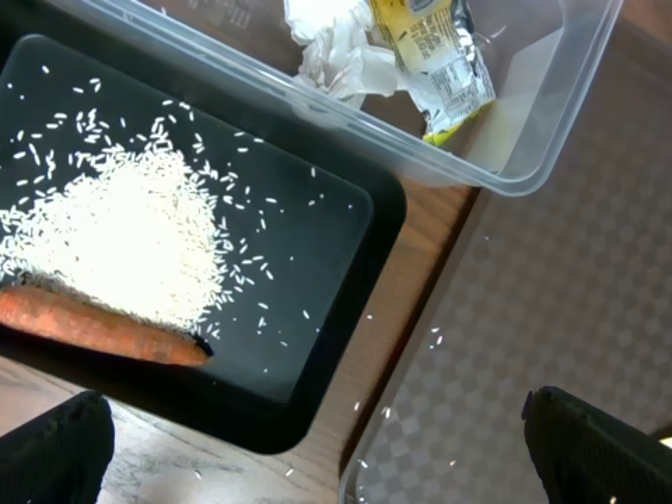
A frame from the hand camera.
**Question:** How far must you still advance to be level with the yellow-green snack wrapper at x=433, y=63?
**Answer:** Still 23.5 cm.

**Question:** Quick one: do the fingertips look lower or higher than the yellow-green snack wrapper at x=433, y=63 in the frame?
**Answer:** In the frame, the fingertips appear lower than the yellow-green snack wrapper at x=433, y=63.

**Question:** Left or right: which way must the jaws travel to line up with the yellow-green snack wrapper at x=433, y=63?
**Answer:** It's right for the yellow-green snack wrapper at x=433, y=63.

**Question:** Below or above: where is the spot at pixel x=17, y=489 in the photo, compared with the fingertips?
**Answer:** The spot at pixel x=17, y=489 appears below the fingertips in the photo.

